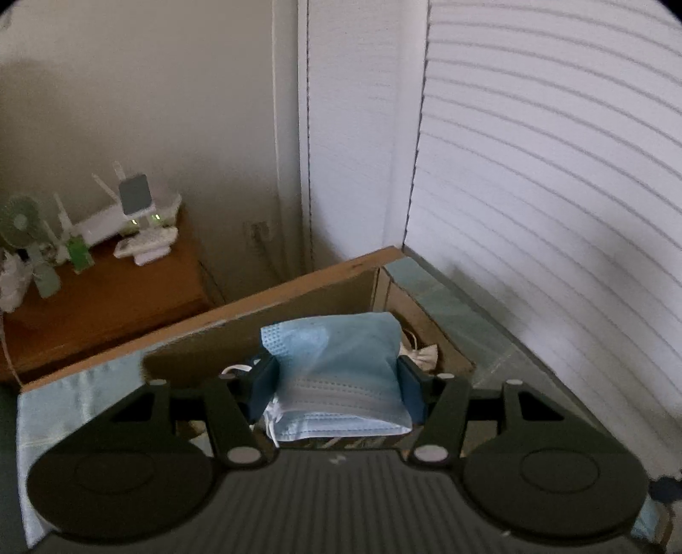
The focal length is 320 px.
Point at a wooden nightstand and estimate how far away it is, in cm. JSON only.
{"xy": [105, 306], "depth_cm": 42.7}
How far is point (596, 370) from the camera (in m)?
0.234
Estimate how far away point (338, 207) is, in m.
0.721
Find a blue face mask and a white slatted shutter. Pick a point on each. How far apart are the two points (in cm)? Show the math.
Blue face mask: at (337, 387), depth ≈ 12.2 cm
White slatted shutter: at (548, 191), depth ≈ 24.2 cm
Offset across the image ≈ 23.9 cm
Depth offset = 24.2 - 12.2 = 12.0 cm
Total distance = sqrt(offset across the image^2 + depth offset^2) = sqrt(23.9^2 + 12.0^2) = 26.7 cm
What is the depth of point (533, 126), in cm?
22.8
